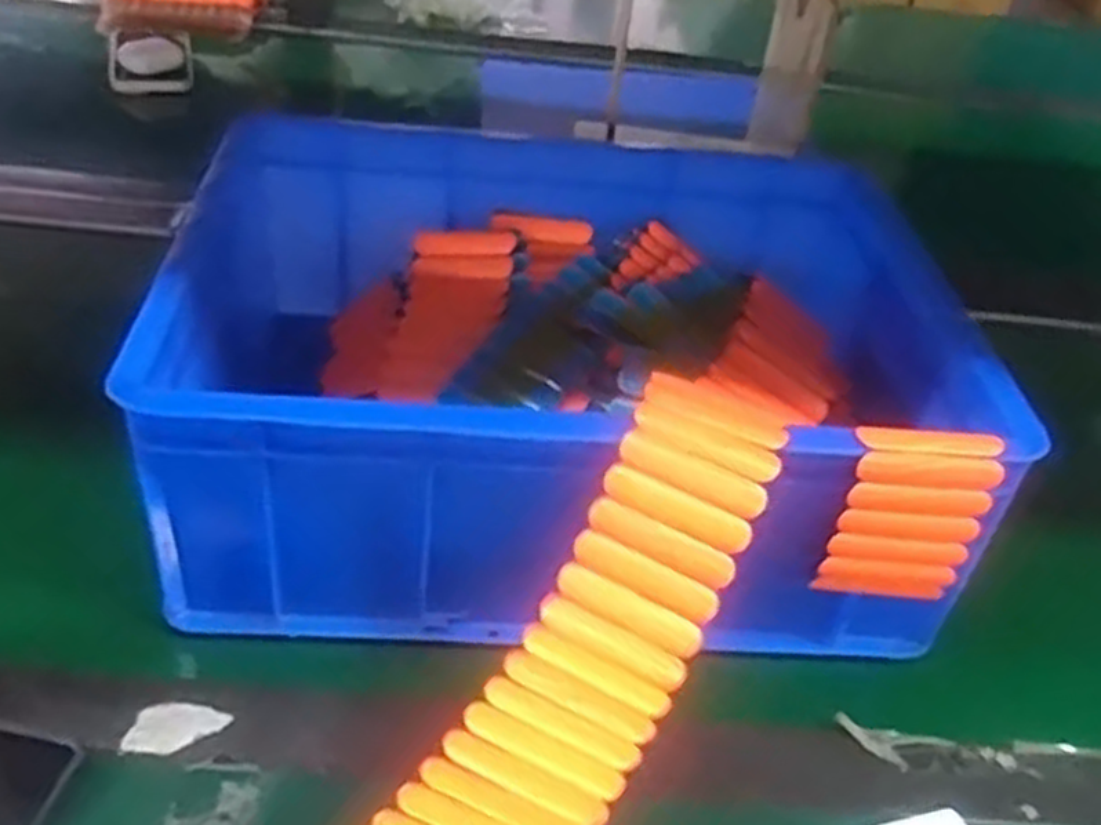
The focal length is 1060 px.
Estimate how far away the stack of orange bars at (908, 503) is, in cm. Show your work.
Opposite edges: (813, 588), (1003, 442)
Real span ~ 10.8 cm
Apparent span = sqrt((1003 - 813)**2 + (588 - 442)**2) = 240 px
Depth = focal length * real span / apparent span = 1060 * 10.8 / 240 = 47.7 cm
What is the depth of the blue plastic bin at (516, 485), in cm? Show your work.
Opposite edges: (106, 391), (1044, 426)
Real span ~ 53.0 cm
Apparent span = sqrt((1044 - 106)**2 + (426 - 391)**2) = 939 px
Depth = focal length * real span / apparent span = 1060 * 53.0 / 939 = 59.8 cm
